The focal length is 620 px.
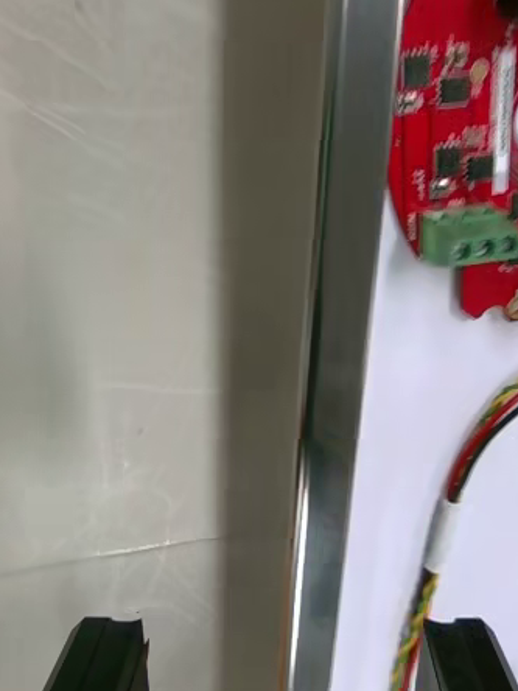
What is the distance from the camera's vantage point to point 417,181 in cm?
12.4

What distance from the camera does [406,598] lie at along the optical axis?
0.584 ft

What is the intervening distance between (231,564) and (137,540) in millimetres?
26

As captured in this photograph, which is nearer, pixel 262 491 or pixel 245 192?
pixel 245 192

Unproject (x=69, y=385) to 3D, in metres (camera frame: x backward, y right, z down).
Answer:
(-0.121, -0.037, 0.008)

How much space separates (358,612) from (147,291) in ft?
0.373

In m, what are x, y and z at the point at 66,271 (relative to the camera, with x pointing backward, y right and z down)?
(-0.112, -0.035, -0.013)

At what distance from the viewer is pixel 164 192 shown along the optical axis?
114 millimetres

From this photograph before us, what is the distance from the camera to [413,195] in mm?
126

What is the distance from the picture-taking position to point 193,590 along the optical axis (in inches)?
6.04

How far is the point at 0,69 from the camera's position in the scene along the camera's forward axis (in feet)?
0.317

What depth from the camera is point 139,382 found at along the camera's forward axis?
0.126m

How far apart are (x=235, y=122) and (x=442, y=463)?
102 millimetres

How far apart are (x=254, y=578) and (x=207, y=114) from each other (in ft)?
0.371

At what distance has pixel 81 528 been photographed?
134 mm

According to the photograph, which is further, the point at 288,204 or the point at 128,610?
the point at 128,610

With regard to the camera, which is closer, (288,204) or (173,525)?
(288,204)
